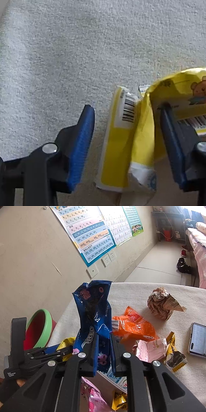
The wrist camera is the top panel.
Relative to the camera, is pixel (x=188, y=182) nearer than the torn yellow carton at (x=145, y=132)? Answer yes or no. yes
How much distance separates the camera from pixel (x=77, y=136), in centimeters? ~9.3 cm
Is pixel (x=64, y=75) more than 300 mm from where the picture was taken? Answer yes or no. no
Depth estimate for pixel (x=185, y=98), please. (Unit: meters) ~0.108 m
